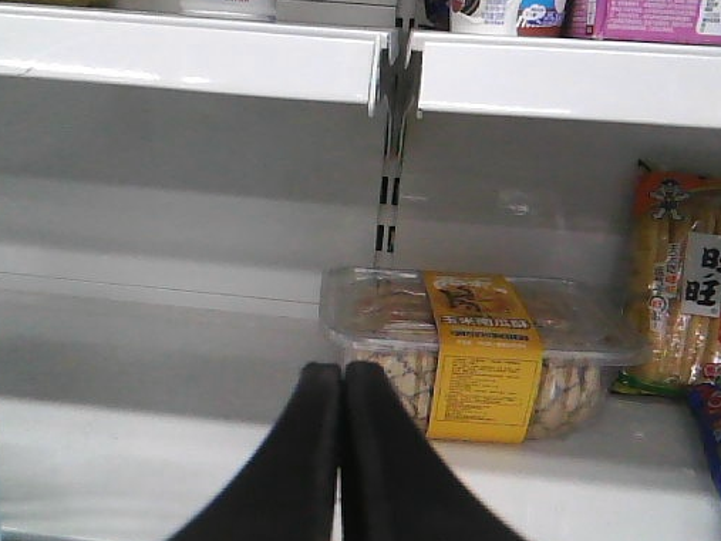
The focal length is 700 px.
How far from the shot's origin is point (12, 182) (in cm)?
71.6

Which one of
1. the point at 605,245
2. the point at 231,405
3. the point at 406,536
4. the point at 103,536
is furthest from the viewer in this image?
the point at 605,245

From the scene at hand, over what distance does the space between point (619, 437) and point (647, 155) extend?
25.7 cm

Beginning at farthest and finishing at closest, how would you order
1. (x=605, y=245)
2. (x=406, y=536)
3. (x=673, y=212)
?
(x=605, y=245) > (x=673, y=212) > (x=406, y=536)

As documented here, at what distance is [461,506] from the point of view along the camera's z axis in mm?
77

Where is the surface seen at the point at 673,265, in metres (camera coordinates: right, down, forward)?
(0.268, -0.005, 0.614)

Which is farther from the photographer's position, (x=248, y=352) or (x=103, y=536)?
(x=248, y=352)

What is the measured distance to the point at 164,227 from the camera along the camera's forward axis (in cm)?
71.7

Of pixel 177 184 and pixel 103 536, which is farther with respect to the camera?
pixel 177 184

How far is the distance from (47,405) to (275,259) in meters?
0.254

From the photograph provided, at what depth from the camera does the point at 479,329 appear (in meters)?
0.507

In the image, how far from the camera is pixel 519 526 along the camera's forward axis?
1.493 ft

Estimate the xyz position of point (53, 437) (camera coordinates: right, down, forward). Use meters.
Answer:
(-0.223, 0.121, 0.516)

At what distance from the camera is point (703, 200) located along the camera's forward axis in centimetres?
61.4

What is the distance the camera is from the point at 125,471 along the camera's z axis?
1.592 feet

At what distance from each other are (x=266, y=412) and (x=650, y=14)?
15.32 inches

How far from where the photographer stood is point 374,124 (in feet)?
2.183

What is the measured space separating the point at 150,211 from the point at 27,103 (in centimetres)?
15.7

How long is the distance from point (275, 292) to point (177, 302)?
0.106m

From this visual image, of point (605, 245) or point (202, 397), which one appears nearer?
point (202, 397)

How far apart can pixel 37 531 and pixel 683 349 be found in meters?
0.510

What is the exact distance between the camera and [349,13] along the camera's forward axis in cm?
62.8

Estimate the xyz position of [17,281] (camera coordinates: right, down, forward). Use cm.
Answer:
(-36.7, 1.1, 75.3)
